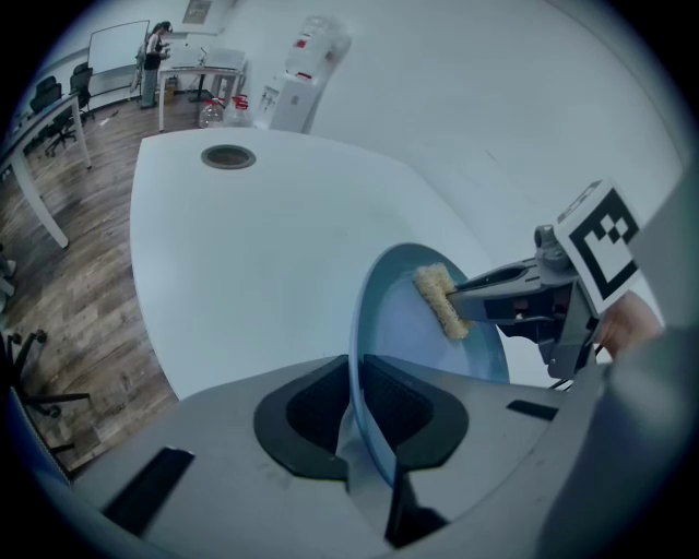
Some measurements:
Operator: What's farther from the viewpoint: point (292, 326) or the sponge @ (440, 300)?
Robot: The sponge @ (440, 300)
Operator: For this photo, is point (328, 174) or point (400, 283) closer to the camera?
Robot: Point (400, 283)
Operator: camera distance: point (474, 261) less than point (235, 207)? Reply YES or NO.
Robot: NO
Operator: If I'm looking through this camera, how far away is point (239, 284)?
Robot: 97 millimeters
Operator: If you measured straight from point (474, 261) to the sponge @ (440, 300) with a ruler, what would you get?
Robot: 380 millimeters
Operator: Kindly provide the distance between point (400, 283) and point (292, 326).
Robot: 114 millimeters
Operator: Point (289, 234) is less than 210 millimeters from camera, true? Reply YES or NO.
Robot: YES
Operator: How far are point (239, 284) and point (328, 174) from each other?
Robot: 213 millimeters
